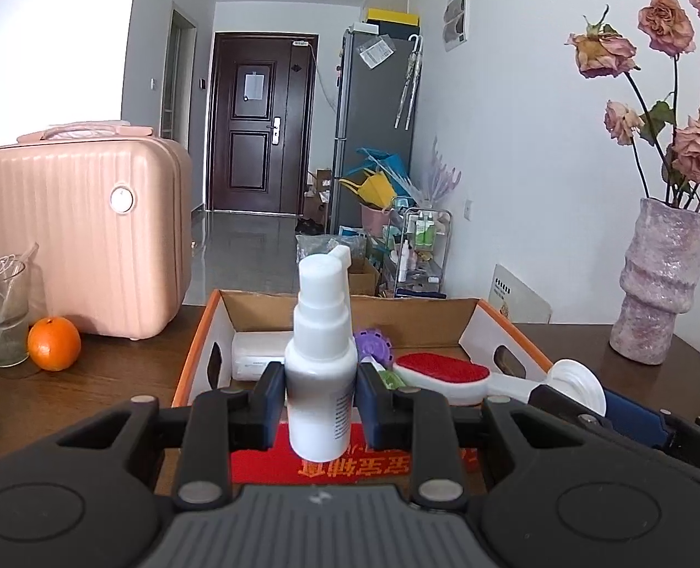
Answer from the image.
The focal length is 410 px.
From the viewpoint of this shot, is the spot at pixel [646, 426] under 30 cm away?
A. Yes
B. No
A
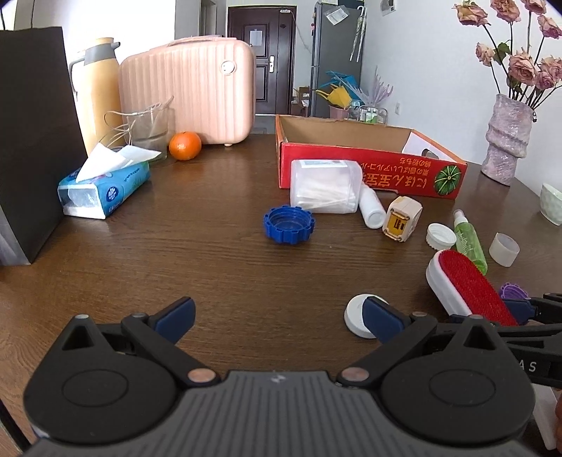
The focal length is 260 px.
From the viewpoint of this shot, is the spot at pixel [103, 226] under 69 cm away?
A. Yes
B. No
A
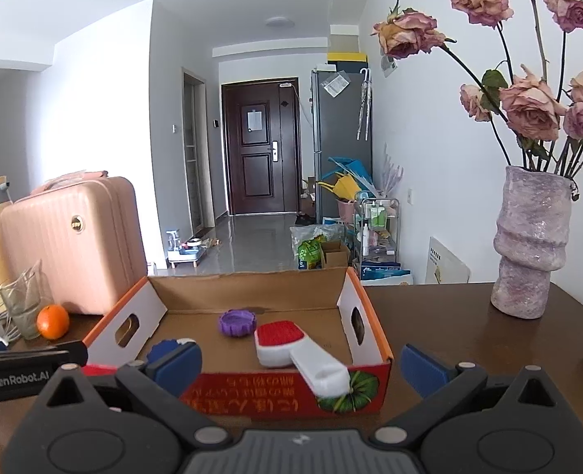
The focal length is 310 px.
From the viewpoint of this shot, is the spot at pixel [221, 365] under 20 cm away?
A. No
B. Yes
A
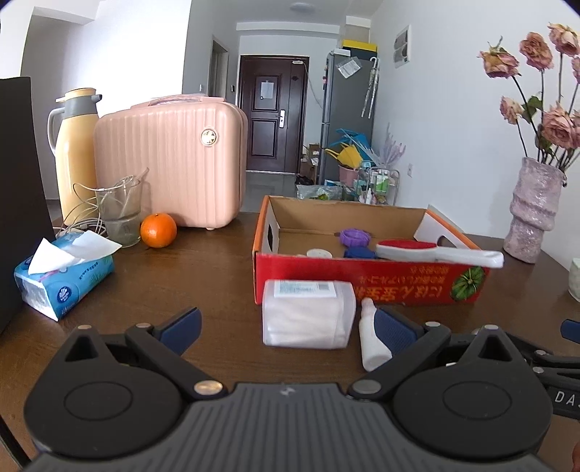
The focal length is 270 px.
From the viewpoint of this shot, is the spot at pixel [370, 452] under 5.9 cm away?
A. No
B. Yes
B
